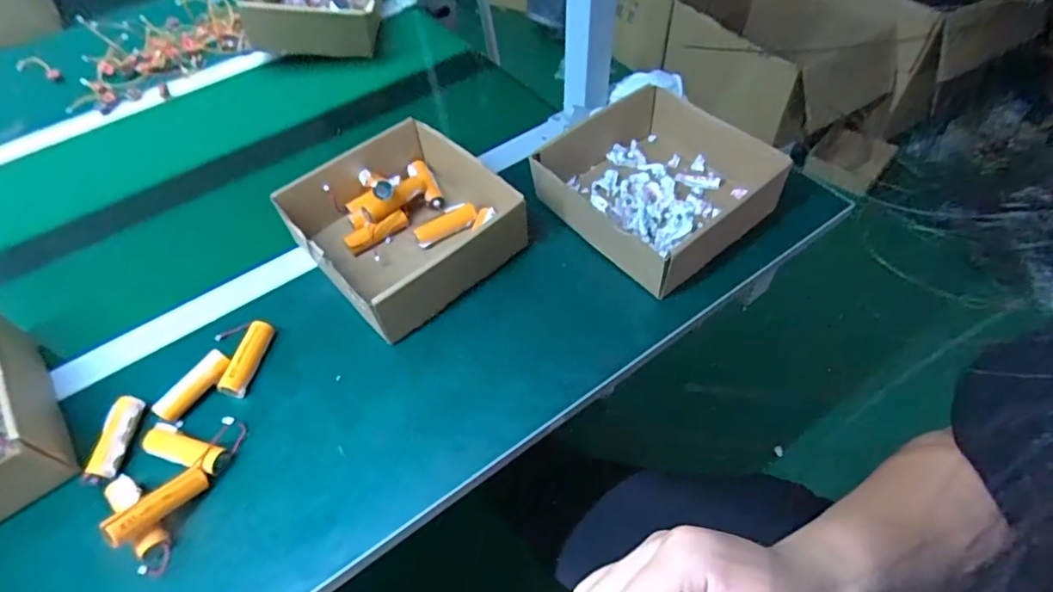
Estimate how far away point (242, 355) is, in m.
0.511
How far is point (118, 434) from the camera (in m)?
0.470
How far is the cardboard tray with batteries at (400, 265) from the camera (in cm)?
58.0
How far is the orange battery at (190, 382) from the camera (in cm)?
50.1
